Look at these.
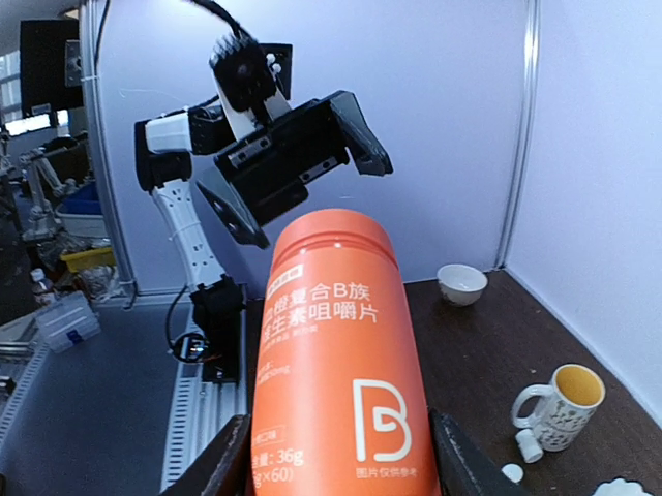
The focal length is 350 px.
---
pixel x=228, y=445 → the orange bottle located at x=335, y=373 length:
3 cm.
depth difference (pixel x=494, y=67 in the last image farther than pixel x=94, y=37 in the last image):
22 cm.
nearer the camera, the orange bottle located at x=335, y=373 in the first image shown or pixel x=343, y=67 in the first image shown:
The orange bottle located at x=335, y=373 in the first image shown.
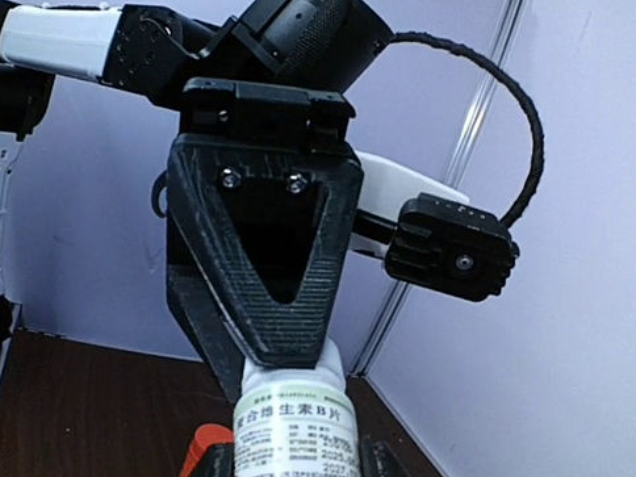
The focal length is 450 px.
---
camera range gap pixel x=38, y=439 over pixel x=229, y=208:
29 cm.
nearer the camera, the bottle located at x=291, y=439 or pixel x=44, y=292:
The bottle located at x=291, y=439.
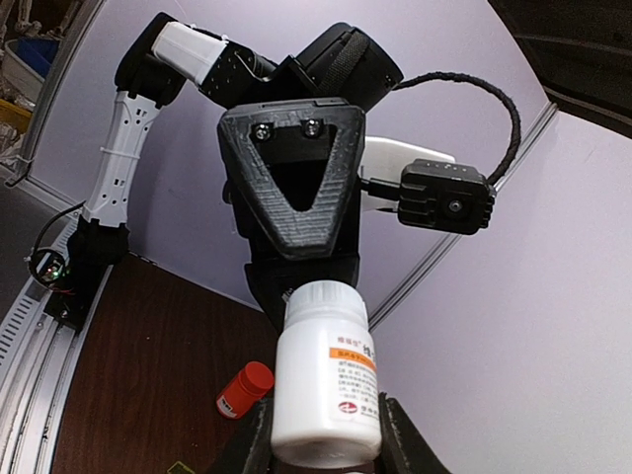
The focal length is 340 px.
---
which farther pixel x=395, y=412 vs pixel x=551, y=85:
Pixel x=551, y=85.
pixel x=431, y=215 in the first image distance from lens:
87 cm.
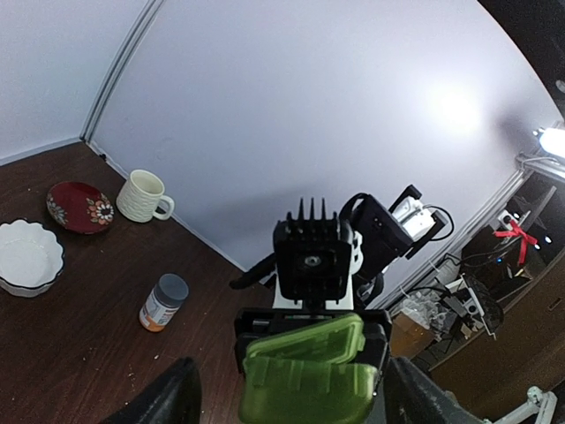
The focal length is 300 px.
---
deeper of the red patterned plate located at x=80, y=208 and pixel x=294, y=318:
The red patterned plate located at x=80, y=208.
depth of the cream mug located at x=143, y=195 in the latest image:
60 cm.
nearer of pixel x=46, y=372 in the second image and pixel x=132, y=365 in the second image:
Pixel x=46, y=372 in the second image.
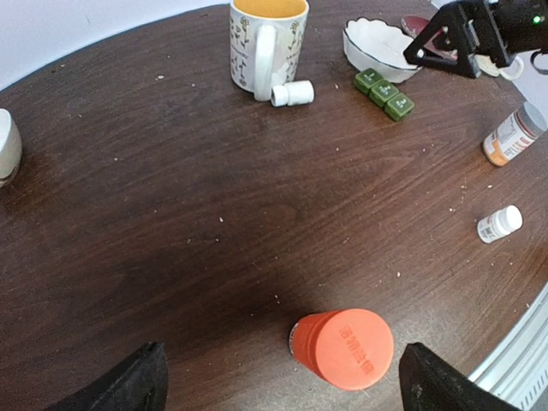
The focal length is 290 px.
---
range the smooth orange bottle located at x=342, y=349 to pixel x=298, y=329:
7 cm.
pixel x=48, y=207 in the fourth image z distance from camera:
45 cm.
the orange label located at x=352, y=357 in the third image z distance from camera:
9 cm.
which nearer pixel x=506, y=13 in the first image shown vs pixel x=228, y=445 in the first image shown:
Pixel x=228, y=445 in the first image shown.
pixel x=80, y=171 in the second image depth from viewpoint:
62 cm.
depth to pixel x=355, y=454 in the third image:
8 cm.
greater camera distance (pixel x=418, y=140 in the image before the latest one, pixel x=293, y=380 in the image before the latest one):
Pixel x=418, y=140 in the image before the latest one.
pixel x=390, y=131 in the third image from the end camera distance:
71 cm.
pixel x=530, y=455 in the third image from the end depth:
47 cm.
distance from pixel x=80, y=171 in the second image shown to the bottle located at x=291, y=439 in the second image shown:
66 cm.
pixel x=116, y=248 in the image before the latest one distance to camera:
53 cm.
